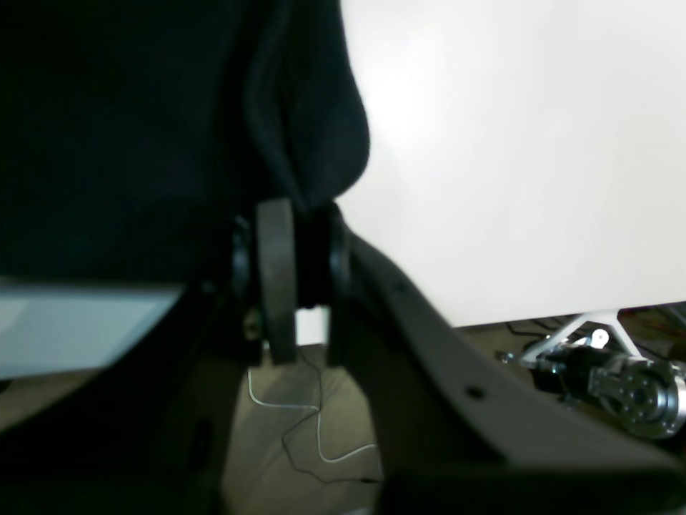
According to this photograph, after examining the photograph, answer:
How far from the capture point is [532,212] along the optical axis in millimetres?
202

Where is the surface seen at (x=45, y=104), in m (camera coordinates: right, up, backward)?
(-0.088, 0.045, -0.107)

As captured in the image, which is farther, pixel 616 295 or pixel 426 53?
pixel 616 295

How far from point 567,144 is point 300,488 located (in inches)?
51.29

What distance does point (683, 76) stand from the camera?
8.67 inches

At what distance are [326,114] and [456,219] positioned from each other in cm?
8.2

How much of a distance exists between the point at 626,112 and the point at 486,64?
0.09m

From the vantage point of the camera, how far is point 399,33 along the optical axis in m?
0.15

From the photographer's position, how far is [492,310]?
0.21 metres

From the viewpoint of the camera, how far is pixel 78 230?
0.12 metres

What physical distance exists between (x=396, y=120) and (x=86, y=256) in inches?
4.81

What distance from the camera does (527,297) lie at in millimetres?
219

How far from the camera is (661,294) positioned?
0.27 meters

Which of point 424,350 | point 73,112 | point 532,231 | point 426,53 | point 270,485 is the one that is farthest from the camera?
point 270,485

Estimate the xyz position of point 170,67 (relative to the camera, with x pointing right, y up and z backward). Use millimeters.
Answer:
(-53, 59, -116)

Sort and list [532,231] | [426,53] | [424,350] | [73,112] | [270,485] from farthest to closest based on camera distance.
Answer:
[270,485] > [532,231] > [426,53] > [73,112] > [424,350]

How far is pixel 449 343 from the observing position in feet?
0.23

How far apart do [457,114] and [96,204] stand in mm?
141

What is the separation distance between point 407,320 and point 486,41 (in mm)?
140

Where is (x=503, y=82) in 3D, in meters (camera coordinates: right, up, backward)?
(0.067, 0.074, -0.172)

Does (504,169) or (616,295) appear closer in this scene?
(504,169)

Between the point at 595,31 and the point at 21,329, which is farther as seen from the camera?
the point at 595,31

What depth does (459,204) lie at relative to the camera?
181mm
